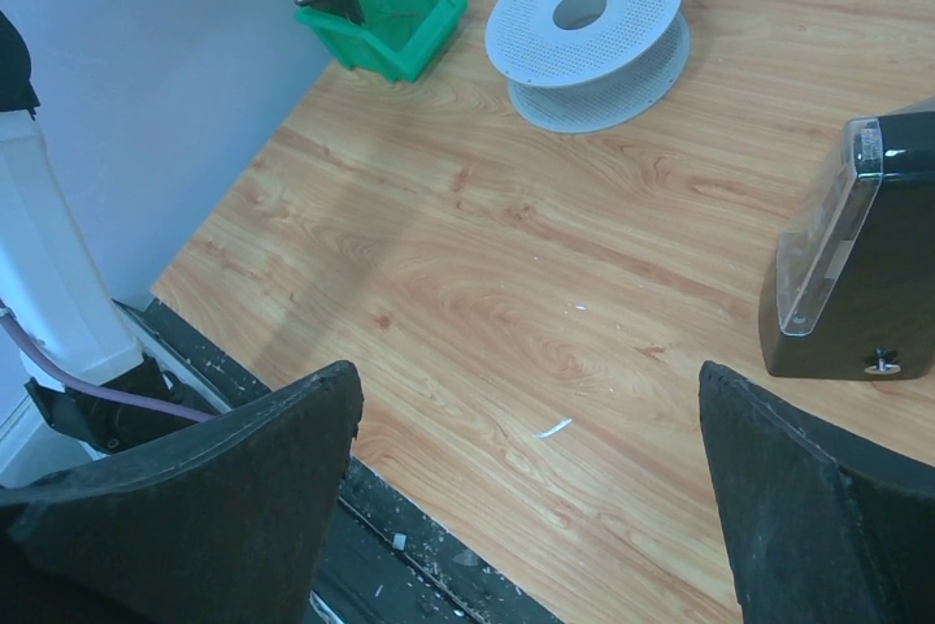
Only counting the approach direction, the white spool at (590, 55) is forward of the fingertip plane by 421 millimeters.
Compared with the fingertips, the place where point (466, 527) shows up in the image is lower.
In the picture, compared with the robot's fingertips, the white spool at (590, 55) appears higher.
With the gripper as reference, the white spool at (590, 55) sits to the right.
